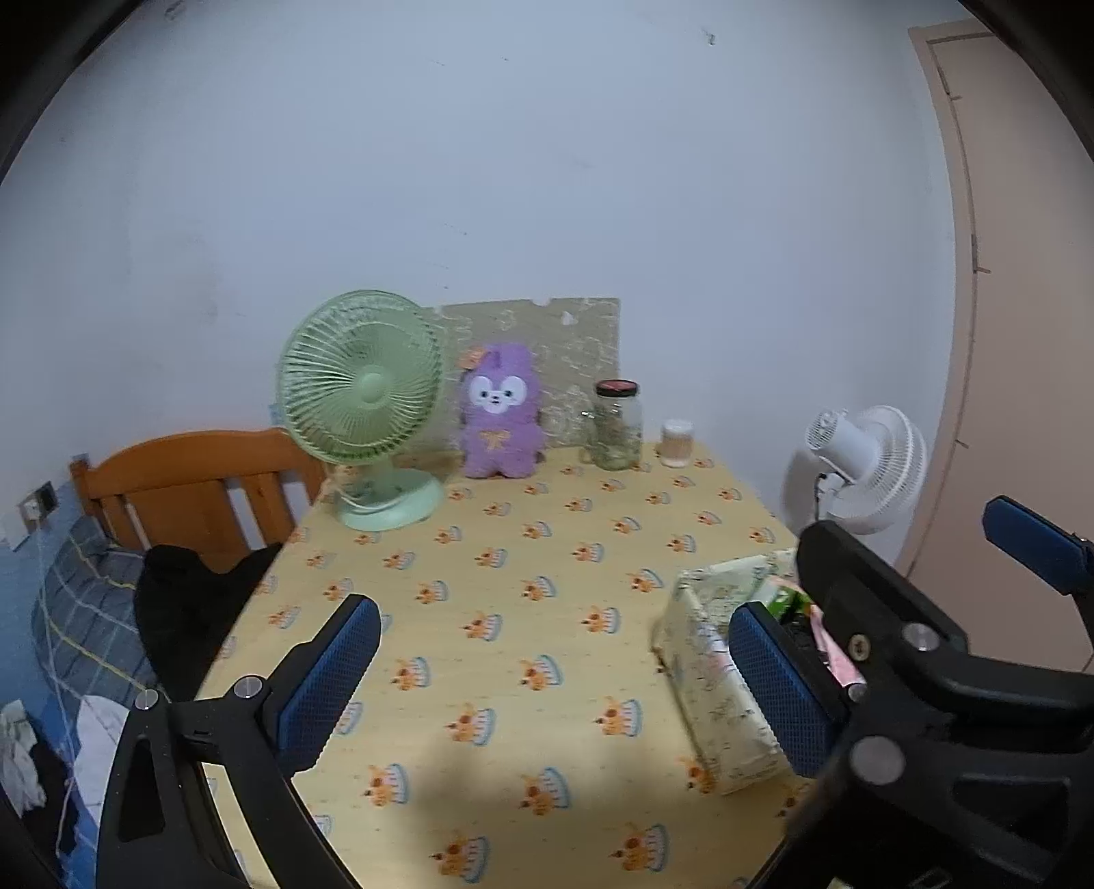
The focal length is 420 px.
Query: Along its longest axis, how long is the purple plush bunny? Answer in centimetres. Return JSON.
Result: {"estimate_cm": 22.6}
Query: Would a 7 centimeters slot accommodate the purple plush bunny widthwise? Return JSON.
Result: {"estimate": false}
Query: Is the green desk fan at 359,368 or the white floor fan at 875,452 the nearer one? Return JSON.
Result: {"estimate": "green desk fan"}
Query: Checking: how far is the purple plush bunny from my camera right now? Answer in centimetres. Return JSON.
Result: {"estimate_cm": 66.9}
